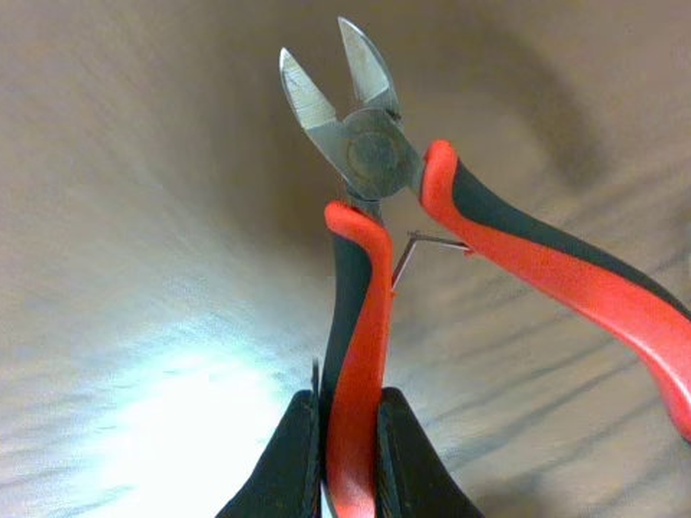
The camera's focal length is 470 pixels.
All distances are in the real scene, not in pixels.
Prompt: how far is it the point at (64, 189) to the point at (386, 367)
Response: 0.100 m

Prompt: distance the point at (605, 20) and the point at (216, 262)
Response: 0.121 m

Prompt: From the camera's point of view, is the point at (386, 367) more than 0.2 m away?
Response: no

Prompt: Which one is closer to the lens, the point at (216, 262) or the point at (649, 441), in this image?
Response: the point at (216, 262)

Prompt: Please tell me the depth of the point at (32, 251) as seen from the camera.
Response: 0.122 m

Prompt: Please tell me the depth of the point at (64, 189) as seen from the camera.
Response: 0.120 m

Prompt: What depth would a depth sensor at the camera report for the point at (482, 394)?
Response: 0.141 m

